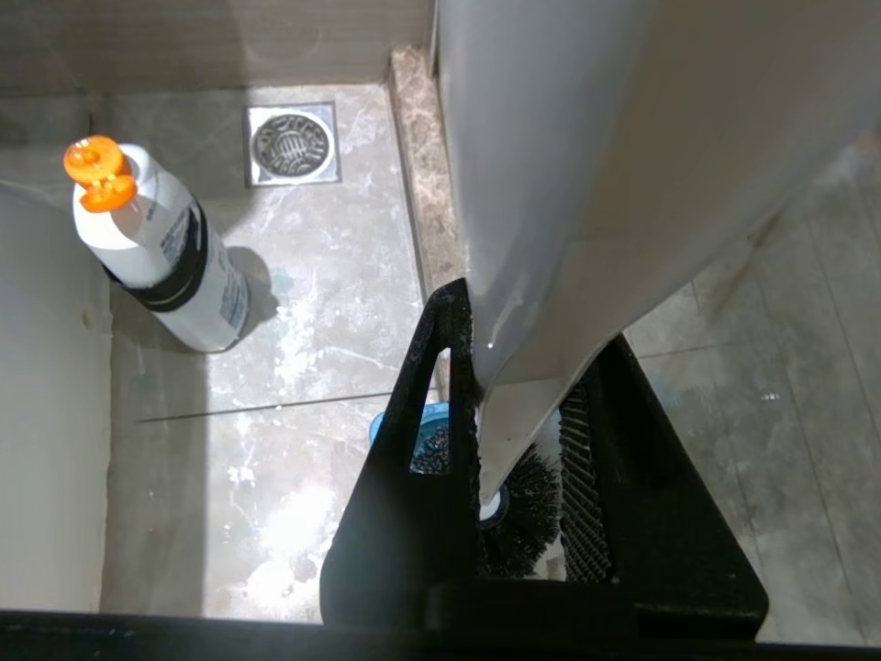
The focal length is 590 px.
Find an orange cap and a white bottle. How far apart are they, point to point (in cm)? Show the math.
Orange cap: pixel (96, 166), depth ≈ 33.6 cm
White bottle: pixel (145, 230), depth ≈ 36.9 cm
Difference across the image ≈ 3.3 cm
Depth difference = 36.9 - 33.6 = 3.3 cm
Distance = √(difference across the image² + depth difference²) = √(3.3² + 3.3²) = 4.7 cm
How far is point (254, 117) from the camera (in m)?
0.662
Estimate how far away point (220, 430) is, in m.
0.554
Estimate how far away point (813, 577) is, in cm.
56.4
